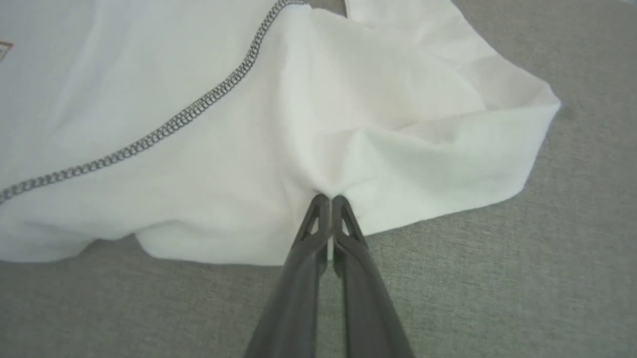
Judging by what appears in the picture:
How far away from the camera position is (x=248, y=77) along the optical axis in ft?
0.440

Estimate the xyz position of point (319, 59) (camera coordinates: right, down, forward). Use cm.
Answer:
(0.0, -6.5, 13.6)

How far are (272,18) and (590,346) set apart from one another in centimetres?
22.5

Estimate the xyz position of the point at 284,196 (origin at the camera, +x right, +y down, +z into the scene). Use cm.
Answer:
(-1.6, 0.8, 11.5)

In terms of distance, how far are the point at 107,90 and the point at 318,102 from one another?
114 mm

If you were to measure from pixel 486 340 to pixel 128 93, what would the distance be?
0.213 m

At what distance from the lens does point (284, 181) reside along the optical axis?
0.380 ft

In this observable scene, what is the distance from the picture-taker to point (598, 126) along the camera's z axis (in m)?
0.135

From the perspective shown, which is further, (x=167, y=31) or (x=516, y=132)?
(x=167, y=31)

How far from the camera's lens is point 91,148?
122 mm

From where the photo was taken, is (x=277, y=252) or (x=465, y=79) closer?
(x=277, y=252)

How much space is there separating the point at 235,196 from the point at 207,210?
13mm

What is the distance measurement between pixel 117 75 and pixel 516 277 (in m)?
0.229

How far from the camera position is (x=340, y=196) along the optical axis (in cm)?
10.3

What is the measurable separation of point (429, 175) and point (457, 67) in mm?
71

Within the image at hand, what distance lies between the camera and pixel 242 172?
0.120 metres

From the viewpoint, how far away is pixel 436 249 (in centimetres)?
11.9

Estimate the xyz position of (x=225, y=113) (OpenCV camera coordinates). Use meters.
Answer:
(-0.048, -0.034, 0.129)

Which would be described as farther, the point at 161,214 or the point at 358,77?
the point at 358,77

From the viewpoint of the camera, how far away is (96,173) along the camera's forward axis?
0.381 feet

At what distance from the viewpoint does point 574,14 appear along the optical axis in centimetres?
16.9
